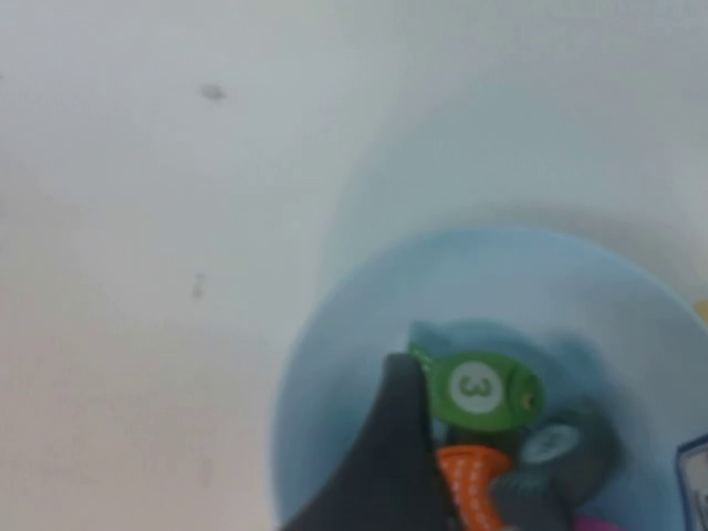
Prompt: Let me know the depth of the green fish. Give it in inches.
Response: 8.3 in

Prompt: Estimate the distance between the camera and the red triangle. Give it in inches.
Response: no red triangle in this image

